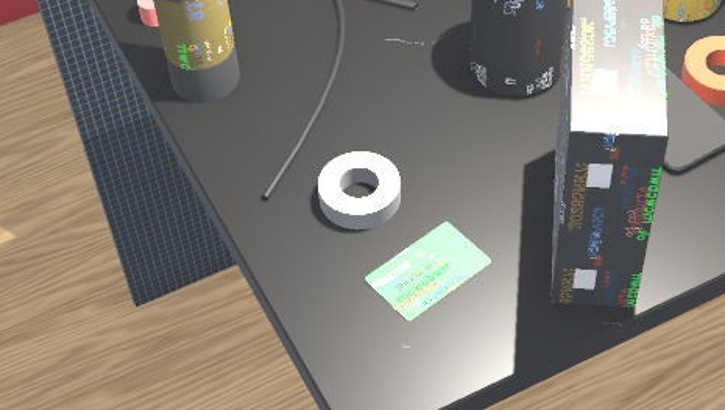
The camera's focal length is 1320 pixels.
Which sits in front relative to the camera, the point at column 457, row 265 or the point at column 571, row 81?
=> The point at column 571, row 81.
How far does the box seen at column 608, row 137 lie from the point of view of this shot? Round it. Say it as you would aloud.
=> Thirty-four inches.
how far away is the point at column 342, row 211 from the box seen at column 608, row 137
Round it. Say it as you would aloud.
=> Ten inches.
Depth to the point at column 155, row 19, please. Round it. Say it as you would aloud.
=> Forty-eight inches.
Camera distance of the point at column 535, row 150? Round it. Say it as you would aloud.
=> Forty-three inches.
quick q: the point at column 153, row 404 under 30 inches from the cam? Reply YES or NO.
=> NO.
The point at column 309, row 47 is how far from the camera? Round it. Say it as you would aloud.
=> Forty-seven inches.
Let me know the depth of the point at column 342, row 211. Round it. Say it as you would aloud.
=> Forty-one inches.
